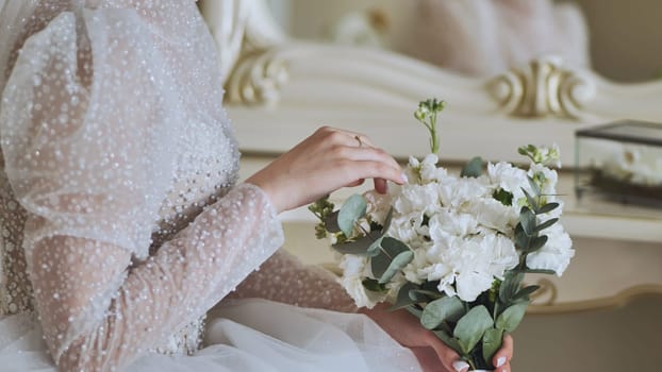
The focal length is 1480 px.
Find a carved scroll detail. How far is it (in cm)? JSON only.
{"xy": [543, 90], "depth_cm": 221.0}
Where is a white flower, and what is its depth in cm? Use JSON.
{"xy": [357, 281], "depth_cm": 145.2}
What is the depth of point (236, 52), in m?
2.317
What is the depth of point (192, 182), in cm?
148.5
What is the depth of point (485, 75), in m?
2.259
